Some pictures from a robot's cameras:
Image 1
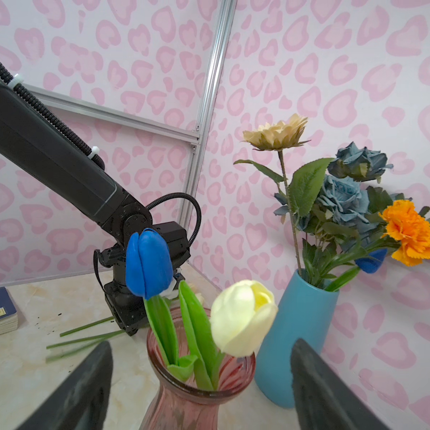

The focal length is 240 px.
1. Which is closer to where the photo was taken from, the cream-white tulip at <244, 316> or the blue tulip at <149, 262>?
the cream-white tulip
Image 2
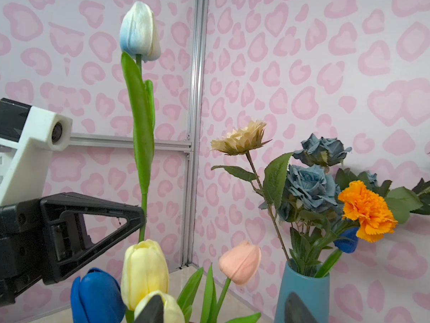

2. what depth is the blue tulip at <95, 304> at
6 inches
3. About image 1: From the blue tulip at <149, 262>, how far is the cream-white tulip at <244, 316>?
3 inches
